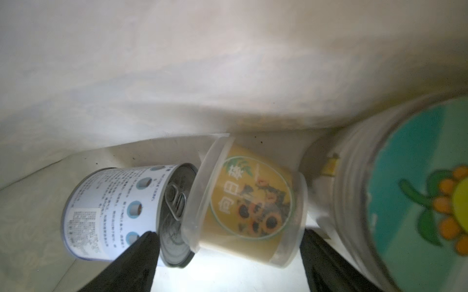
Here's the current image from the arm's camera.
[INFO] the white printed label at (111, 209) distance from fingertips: 7.7 centimetres
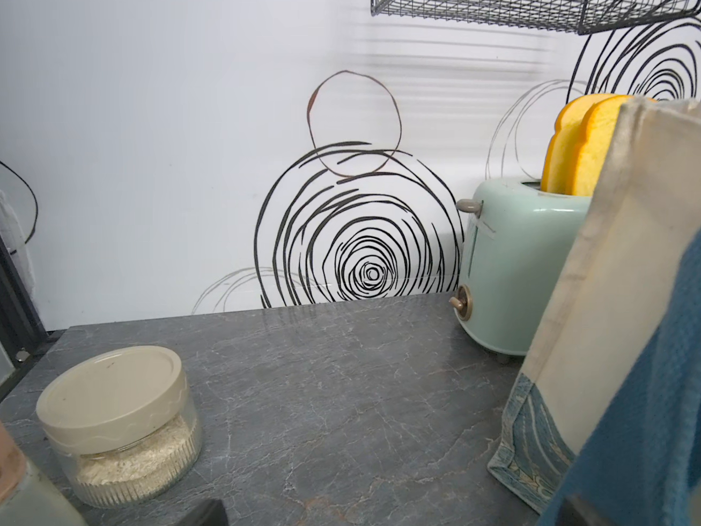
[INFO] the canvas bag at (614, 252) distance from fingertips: 14.8 centimetres
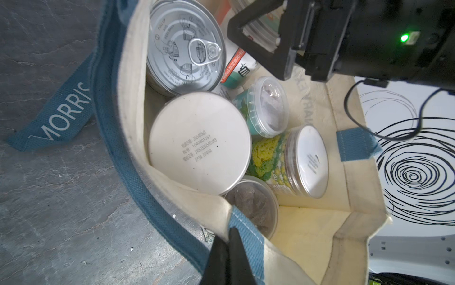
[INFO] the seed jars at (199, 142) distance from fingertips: 6.4 centimetres
